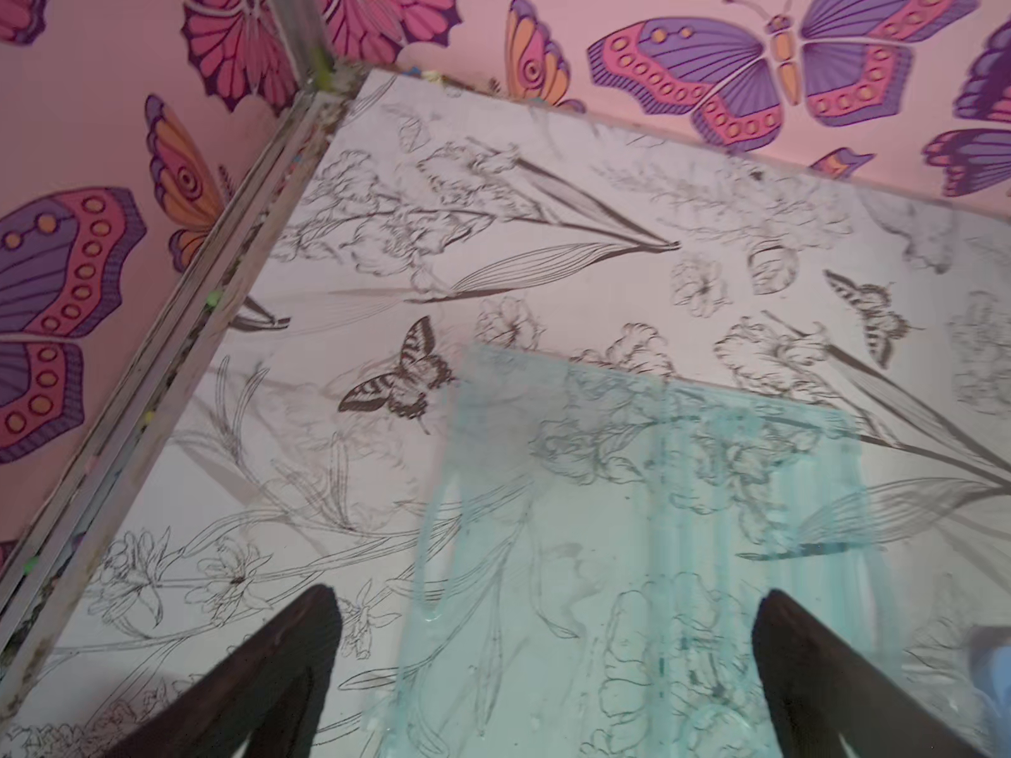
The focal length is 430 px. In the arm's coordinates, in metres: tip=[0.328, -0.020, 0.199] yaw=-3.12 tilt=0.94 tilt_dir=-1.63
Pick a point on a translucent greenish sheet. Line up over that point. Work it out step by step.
Translucent greenish sheet: pixel (633, 493)
Going straight down, the gripper lands at: (511, 603)
Gap right in the picture ≈ 0.082 m
Gap up in the picture ≈ 0.064 m
Picture right, in the arm's axes = (cos(yaw), sin(yaw)) = (cos(-3.12), sin(-3.12)) = (-1.000, -0.022)
Picture up, in the arm's axes = (-sin(yaw), cos(yaw)) = (0.022, -1.000)
Move = gap right × picture right + gap up × picture up = 0.082 × (-1.000, -0.022) + 0.064 × (0.022, -1.000) = (-0.081, -0.066) m
Target = tip + move = (0.328, -0.020) + (-0.081, -0.066) = (0.247, -0.086) m
Length of the move = √((-0.081)² + (-0.066)²) = 0.104 m
Lined up before the move (within 0.02 m)? 0.104 ≥ 0.02, so no
